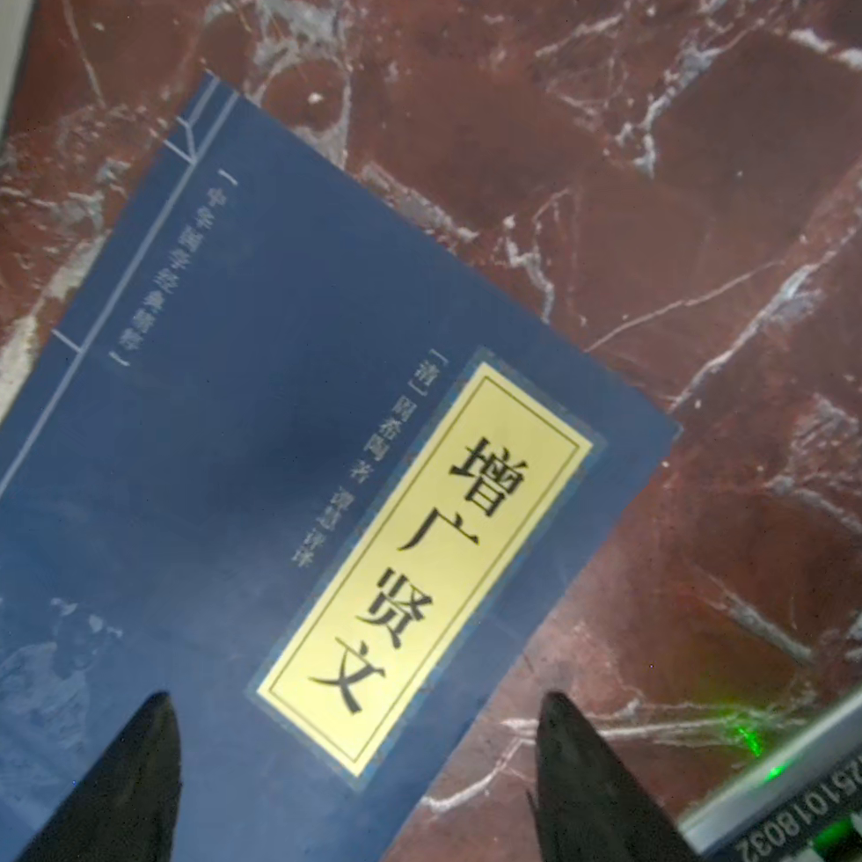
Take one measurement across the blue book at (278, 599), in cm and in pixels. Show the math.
Physical size ≈ 13.0 cm
Edge pixels: (10, 410), (464, 731)
Size in the image = √((464 − 10)² + (731 − 410)²) = 556 px
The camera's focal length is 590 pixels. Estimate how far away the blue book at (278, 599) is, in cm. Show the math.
Distance from the camera = focal length × physical size ÷ size in the image = 590 × 13.0 ÷ 556 = 13.8 cm
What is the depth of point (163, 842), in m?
0.087
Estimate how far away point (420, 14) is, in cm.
13.9
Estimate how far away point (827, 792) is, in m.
0.149
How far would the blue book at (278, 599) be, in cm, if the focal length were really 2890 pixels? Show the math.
Distance from the camera = focal length × physical size ÷ size in the image = 2890 × 13.0 ÷ 556 = 67.6 cm
